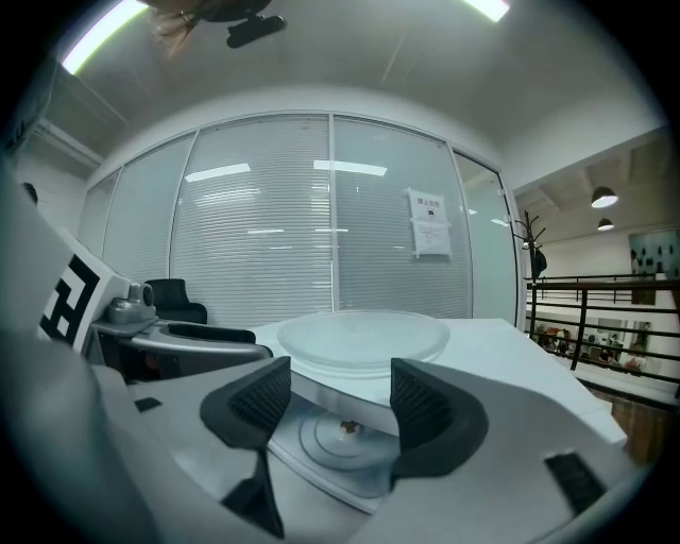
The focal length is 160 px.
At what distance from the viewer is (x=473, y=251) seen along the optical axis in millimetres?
1027

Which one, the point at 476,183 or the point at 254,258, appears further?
the point at 476,183

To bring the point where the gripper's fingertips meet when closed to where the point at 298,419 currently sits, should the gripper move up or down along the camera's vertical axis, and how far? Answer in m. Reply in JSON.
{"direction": "down", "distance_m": 0.258}

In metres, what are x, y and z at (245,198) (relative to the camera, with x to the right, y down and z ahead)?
(-0.565, -0.481, 0.824)

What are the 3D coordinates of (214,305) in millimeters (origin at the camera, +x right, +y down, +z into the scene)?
(-723, 155, 776)

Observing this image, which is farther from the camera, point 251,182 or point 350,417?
point 251,182

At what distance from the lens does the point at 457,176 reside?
104.8 cm

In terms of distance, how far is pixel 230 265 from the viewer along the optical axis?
800 millimetres

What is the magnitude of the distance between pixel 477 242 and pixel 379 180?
0.945 m

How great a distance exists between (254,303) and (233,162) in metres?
0.945

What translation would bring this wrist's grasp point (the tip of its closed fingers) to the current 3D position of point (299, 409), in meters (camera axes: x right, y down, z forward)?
(-0.090, 0.256, 0.204)

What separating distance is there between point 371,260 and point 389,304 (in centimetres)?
28.1

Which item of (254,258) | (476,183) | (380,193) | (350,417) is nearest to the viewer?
(350,417)

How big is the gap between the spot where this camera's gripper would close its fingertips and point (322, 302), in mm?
771

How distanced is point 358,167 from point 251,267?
36.10 inches

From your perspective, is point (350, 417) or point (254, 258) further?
point (254, 258)

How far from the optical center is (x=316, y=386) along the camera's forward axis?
5.14 inches

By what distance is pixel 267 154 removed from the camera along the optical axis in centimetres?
84.9

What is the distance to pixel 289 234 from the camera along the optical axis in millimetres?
856

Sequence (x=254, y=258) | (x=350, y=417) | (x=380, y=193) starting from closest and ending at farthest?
(x=350, y=417) → (x=254, y=258) → (x=380, y=193)

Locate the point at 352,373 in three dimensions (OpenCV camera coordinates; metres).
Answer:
(0.011, 0.090, 0.140)

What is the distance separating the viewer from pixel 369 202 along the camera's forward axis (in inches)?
36.84

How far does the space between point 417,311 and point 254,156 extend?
4.810 feet

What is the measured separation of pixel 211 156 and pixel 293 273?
1.063 metres

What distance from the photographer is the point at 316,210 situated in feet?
2.895

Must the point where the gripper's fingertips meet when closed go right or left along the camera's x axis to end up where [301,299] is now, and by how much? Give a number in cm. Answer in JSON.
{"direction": "left", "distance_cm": 20.5}

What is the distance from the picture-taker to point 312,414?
298 mm
